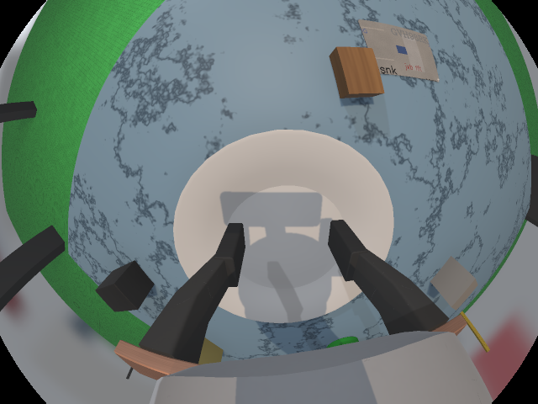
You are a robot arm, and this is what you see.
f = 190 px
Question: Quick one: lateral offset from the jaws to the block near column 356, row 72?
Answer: 0.047 m right

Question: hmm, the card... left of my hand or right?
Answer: right

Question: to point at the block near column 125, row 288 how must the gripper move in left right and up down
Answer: 0.162 m left, 0.071 m down

